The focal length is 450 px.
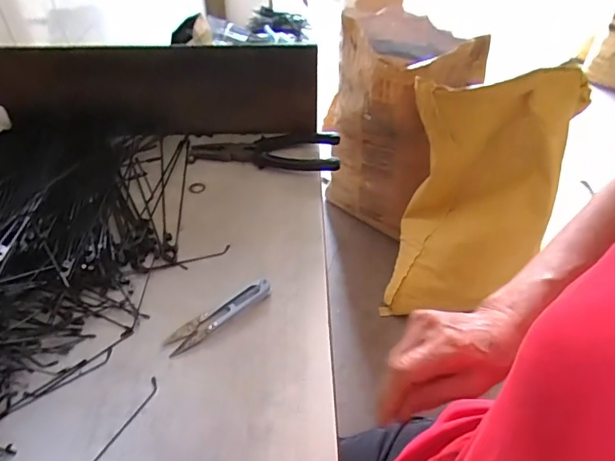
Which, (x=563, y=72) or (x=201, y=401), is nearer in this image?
(x=201, y=401)

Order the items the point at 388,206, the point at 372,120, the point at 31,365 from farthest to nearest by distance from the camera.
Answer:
the point at 388,206, the point at 372,120, the point at 31,365

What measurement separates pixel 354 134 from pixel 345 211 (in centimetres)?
32.5

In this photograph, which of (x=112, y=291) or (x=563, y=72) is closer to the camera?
(x=112, y=291)

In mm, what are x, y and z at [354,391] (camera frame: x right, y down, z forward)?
(114, 390, 1099)

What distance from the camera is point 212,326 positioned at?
38.0 cm

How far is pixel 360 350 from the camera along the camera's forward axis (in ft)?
3.891

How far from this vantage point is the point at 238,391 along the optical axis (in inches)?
13.45

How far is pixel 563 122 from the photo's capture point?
969mm

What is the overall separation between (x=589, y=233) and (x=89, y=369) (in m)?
0.425

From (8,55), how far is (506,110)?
0.847 metres

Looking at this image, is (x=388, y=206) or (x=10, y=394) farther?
(x=388, y=206)

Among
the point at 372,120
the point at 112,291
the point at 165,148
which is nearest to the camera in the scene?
the point at 112,291

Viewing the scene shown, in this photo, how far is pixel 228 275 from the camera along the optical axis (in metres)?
0.428

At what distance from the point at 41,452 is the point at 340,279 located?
41.46 inches

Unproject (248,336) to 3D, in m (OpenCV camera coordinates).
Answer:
(-0.048, 0.086, 0.371)

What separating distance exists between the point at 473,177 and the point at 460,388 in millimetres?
792

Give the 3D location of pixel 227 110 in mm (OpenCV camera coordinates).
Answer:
(-102, -153, 580)

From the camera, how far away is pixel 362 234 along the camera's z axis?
1.463 m

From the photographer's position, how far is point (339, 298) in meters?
1.276

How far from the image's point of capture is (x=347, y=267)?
1.381m

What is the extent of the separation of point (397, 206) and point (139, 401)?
115.8cm

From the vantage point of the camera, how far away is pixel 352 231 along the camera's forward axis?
1456mm
